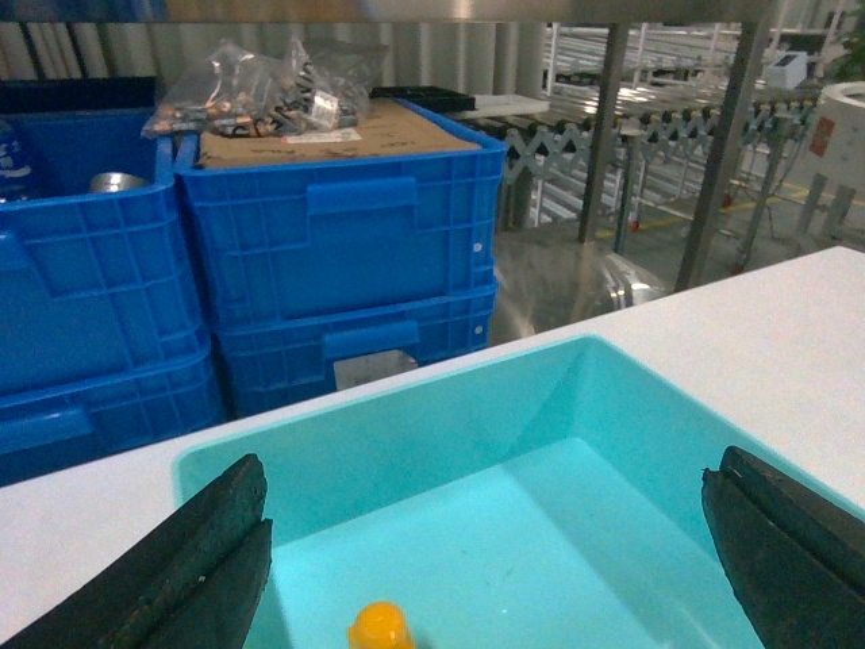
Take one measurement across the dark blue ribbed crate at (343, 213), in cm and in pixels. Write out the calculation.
Physical size: about 30.3 cm
Opposite edges: (197, 234), (496, 192)
Size in pixels = sqrt((496 - 197)^2 + (234 - 192)^2) = 302 px
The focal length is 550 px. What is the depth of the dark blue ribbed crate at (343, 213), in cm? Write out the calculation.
Depth = focal length * physical size / size in pixels = 550 * 30.3 / 302 = 55.2 cm
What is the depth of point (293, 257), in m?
0.534
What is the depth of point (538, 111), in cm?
182.3
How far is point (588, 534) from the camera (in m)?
0.384
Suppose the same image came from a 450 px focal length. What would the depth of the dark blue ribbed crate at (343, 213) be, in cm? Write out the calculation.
Depth = focal length * physical size / size in pixels = 450 * 30.3 / 302 = 45.1 cm
